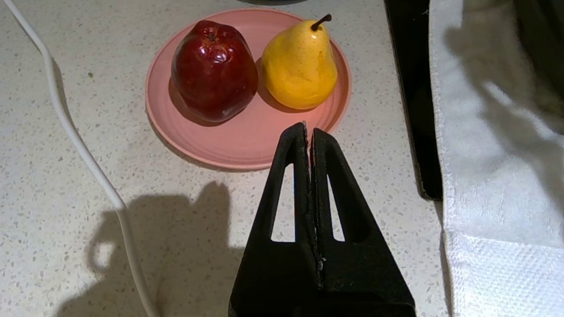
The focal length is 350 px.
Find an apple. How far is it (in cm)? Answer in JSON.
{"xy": [214, 69], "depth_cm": 26.8}
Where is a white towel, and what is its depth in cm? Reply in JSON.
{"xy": [507, 186], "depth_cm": 29.8}
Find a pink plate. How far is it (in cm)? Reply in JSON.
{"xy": [242, 143], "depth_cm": 31.6}
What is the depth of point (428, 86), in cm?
35.9
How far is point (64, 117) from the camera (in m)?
0.33
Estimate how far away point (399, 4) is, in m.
0.42
